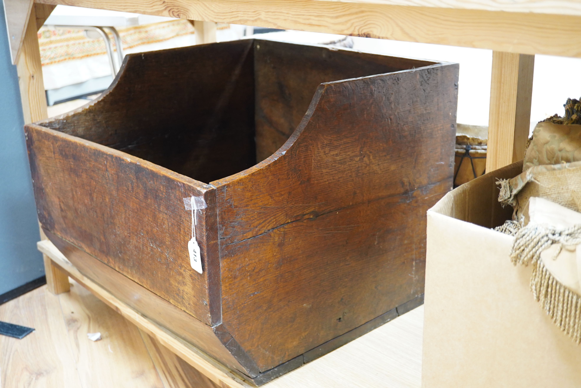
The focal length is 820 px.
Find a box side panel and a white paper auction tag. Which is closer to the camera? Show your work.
Box side panel: at (336, 214), depth ≈ 131.7 cm
White paper auction tag: at (193, 242), depth ≈ 117.6 cm
Compare the depths: 117.6 < 131.7
Answer: white paper auction tag
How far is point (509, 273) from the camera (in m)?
1.000
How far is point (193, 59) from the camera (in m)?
1.709
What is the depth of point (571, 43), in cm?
89.6
